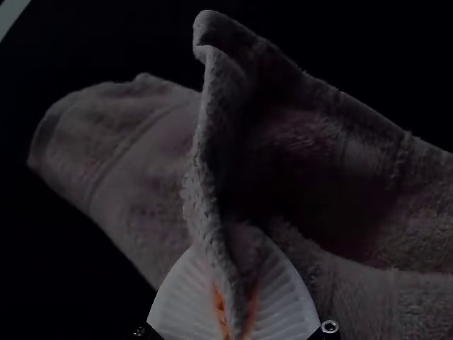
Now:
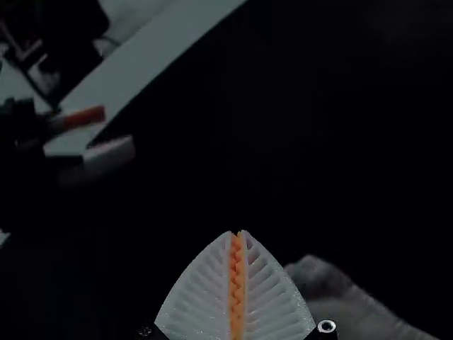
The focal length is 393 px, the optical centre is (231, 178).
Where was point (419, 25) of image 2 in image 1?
out of view
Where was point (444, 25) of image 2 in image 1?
out of view
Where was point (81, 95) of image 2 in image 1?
out of view
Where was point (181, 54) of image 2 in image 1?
out of view
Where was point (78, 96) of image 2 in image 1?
out of view
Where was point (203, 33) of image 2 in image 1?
out of view
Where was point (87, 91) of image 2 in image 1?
out of view
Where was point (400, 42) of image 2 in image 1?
out of view
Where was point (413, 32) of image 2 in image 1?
out of view
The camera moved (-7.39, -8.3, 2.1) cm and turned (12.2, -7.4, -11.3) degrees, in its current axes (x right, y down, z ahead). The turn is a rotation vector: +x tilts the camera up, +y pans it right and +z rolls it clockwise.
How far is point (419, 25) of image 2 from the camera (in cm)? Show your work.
In image 1: out of view, so can't triangulate
Depth ≈ 41.2 cm
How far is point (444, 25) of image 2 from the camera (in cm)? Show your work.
In image 1: out of view, so can't triangulate
Depth ≈ 39.3 cm
